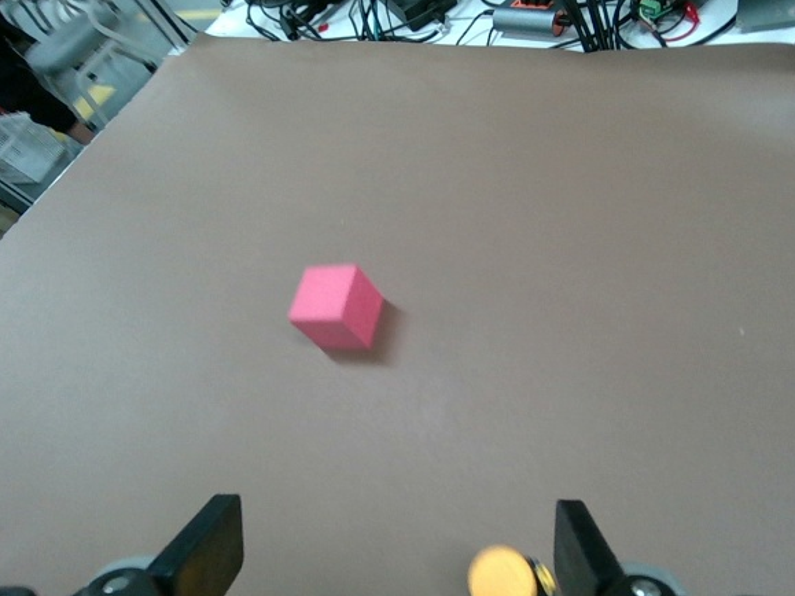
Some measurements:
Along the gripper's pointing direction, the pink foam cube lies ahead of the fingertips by 32.3 cm.
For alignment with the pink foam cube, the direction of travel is left.
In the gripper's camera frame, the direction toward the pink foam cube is up.
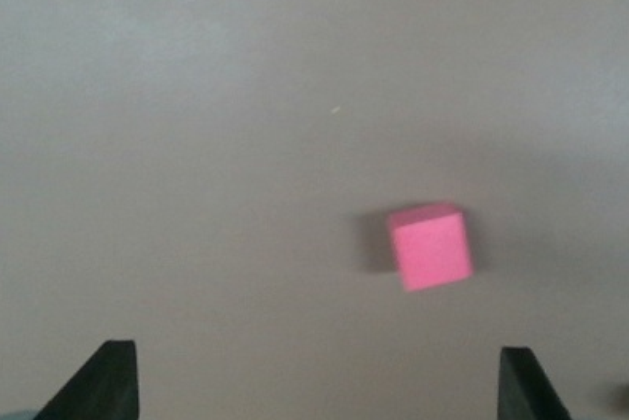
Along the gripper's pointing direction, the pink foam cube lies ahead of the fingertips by 38.1 cm.
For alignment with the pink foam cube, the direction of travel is right.
